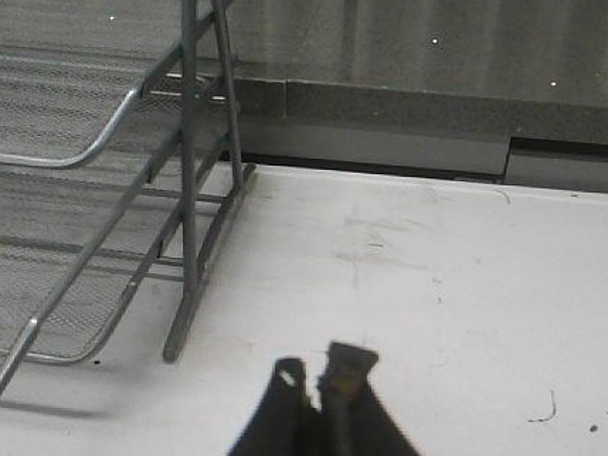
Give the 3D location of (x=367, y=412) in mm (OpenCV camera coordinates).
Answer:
(8, 24, 92)

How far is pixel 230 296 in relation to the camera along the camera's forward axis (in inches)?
21.08

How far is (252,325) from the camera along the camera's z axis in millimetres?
510

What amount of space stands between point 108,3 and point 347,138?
257mm

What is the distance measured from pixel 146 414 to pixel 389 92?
14.74 inches

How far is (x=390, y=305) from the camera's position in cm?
53.4

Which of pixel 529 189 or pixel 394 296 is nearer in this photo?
pixel 394 296

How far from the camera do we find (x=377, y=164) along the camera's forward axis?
71.3cm

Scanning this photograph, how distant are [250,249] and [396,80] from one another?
227 millimetres

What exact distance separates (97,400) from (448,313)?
258mm

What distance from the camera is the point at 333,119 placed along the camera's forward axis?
68.2cm

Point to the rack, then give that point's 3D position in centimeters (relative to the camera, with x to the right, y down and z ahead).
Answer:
(41, 149), at (-14.4, -4.3, 38.6)

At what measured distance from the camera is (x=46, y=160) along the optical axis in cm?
37.5

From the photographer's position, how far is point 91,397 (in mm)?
445

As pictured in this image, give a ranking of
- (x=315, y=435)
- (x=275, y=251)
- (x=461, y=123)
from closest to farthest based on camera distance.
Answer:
(x=315, y=435)
(x=275, y=251)
(x=461, y=123)

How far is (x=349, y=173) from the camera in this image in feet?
2.34

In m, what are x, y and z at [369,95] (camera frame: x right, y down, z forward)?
(0.062, -0.126, 0.662)

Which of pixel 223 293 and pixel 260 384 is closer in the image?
pixel 260 384
